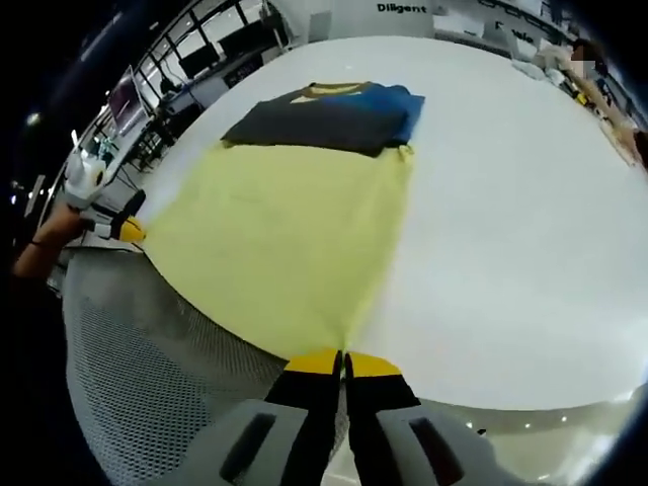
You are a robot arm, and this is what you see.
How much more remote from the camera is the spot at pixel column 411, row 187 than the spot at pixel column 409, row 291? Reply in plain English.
By about 4 centimetres.

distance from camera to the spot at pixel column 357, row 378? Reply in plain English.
About 8 centimetres.

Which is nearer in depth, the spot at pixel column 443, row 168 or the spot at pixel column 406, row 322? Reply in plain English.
It looks like the spot at pixel column 406, row 322 is nearer.

